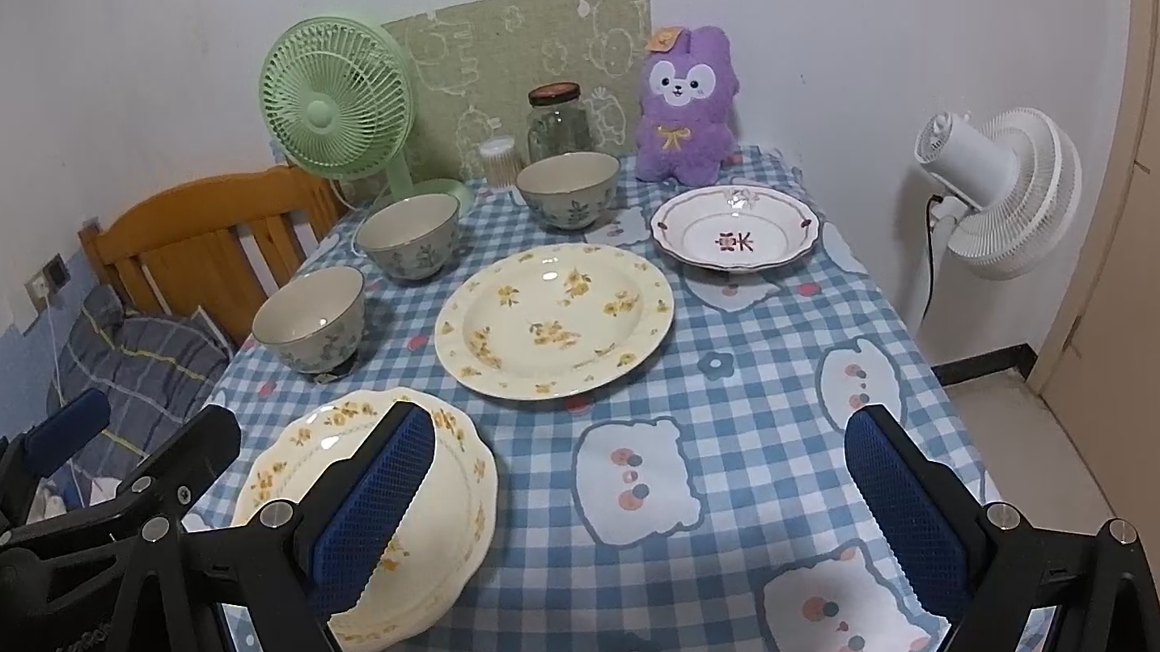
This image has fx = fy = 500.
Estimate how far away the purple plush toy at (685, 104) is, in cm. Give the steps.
Physical size: about 11.9 cm
Edges: (642, 102), (730, 108)
Size in the image = sqrt((730 - 642)^2 + (108 - 102)^2) = 88 px
Depth = focal length * physical size / size in the image = 500 * 11.9 / 88 = 67.6 cm
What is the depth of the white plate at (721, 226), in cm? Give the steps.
Physical size: about 17.6 cm
Edges: (651, 228), (819, 228)
Size in the image = 819 - 651 = 168 px
Depth = focal length * physical size / size in the image = 500 * 17.6 / 168 = 52.4 cm
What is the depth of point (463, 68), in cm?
67.8
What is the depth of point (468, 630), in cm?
22.0
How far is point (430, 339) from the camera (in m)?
0.448
